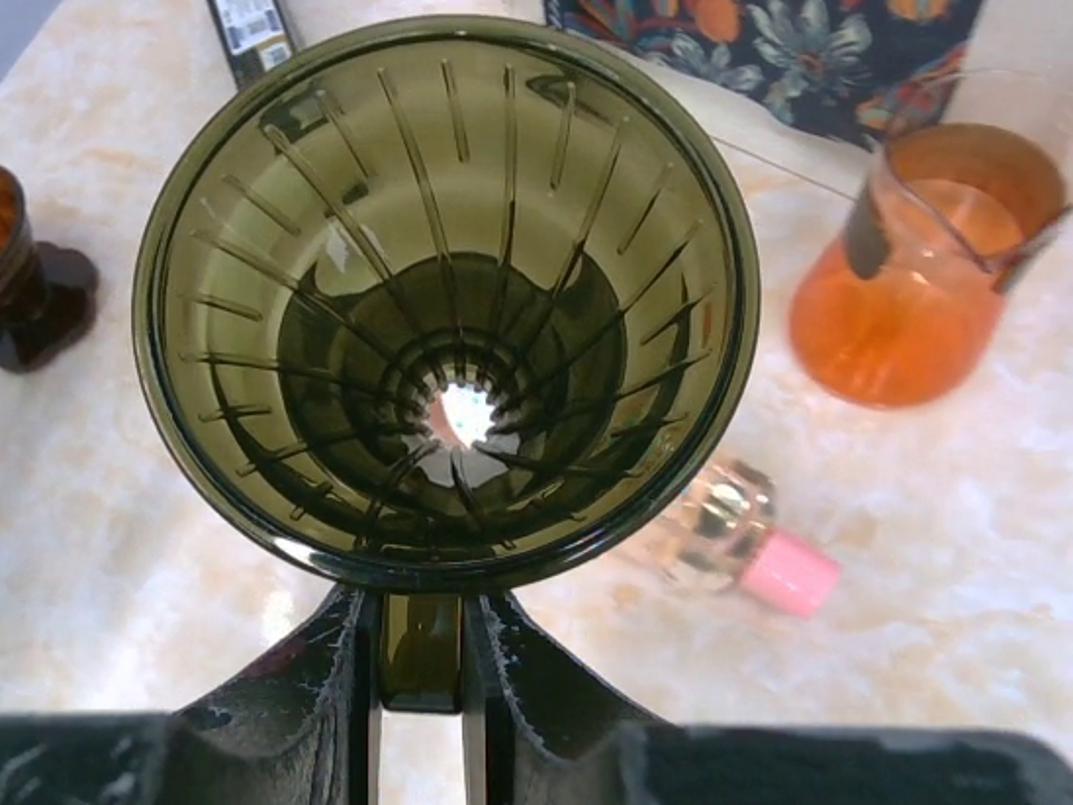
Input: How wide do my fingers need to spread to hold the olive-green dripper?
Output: 9.9 cm.
